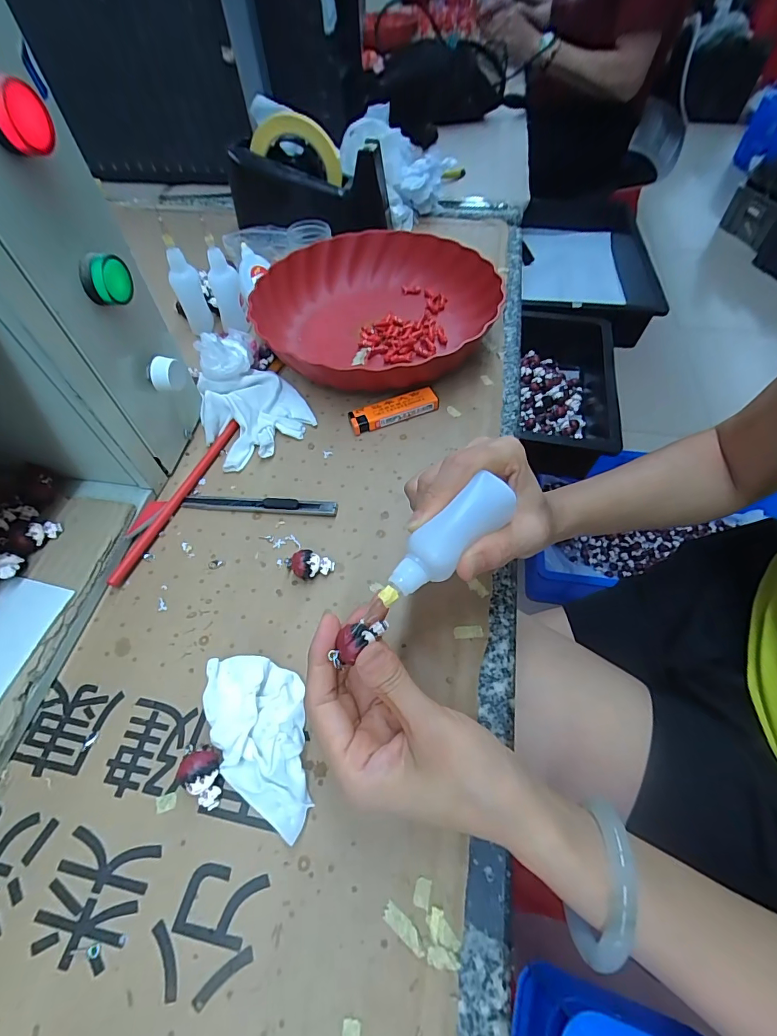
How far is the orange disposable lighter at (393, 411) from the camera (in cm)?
38.8
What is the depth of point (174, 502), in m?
0.343
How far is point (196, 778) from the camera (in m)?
0.227
